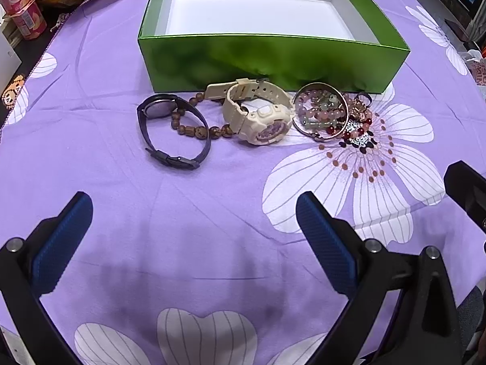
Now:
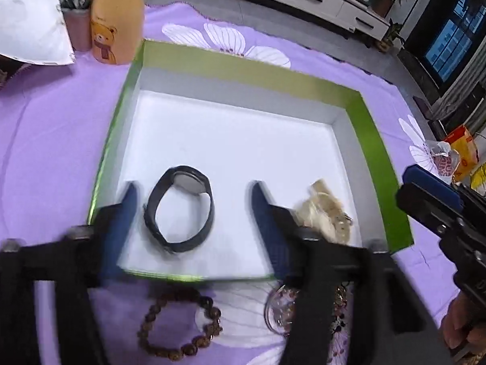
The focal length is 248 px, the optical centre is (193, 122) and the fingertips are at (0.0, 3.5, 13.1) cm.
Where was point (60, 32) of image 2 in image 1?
out of view
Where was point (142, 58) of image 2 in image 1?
out of view
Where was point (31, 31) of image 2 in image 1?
out of view
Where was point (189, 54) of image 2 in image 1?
out of view
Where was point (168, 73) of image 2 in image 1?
out of view
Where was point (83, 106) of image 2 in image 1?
[134, 11]
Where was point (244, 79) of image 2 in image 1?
out of view
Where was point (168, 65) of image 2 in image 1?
out of view
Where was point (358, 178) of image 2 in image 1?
[362, 36]
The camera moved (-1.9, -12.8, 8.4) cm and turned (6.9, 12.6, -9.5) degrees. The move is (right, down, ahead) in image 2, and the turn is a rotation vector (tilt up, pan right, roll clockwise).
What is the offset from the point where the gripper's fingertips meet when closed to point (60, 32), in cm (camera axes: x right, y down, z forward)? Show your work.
Same point in image 1: out of view, so can't triangulate
Depth ≈ 25.8 cm
Right of the camera ≈ -16.3 cm
Down from the camera ≈ -11.0 cm
Offset = (right, down, depth) - fingertips = (-16.3, -11.0, 25.8) - (0.0, 3.5, 13.1) = (-16.3, -14.5, 12.7) cm
Between the fingers? no
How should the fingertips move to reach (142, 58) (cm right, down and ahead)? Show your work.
Same point in image 1: out of view, so can't triangulate
Depth ≈ 24.1 cm
Right of the camera ≈ -5.2 cm
Down from the camera ≈ -6.4 cm
Offset = (right, down, depth) - fingertips = (-5.2, -6.4, 24.1) - (0.0, 3.5, 13.1) = (-5.2, -9.9, 11.0) cm
Between the fingers? no
